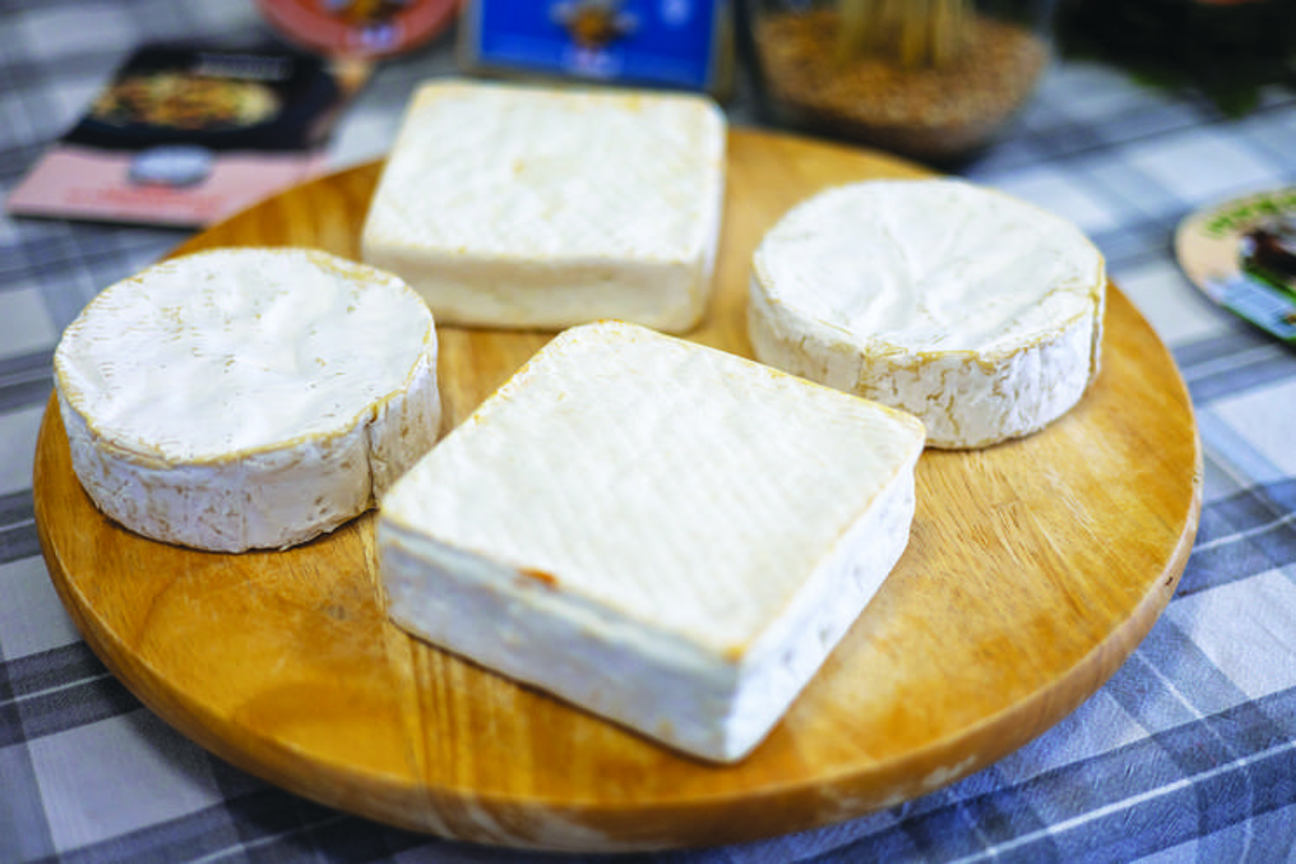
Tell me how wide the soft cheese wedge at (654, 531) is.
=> 10.8 centimetres
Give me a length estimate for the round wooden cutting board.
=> 29.0 centimetres
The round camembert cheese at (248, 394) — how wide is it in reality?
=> 10.6 centimetres
